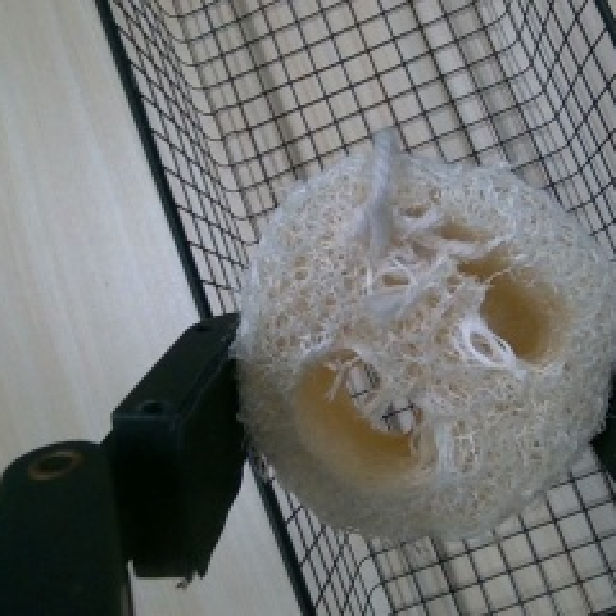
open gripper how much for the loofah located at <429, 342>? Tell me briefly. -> Approximately 5.1 cm.
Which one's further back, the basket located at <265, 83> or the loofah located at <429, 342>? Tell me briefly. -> The basket is the farther one.
